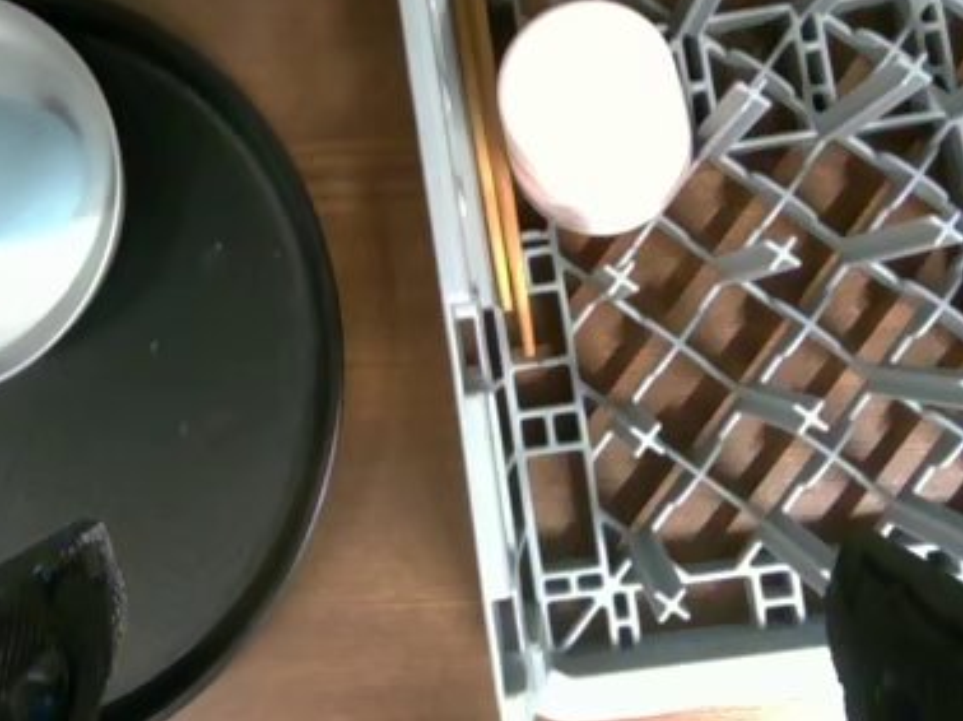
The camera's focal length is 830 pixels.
Input: How far must the jaws travel forward to reach the level of the wooden chopstick seen at (472,36)? Use a full sentence.
Output: In the pointing direction, the distance still to close between the jaws and the wooden chopstick seen at (472,36) is 29.0 centimeters.
Input: Is the gripper lined up with the wooden chopstick seen at (472,36) to within 2.8 centimeters? True or false?
Output: true
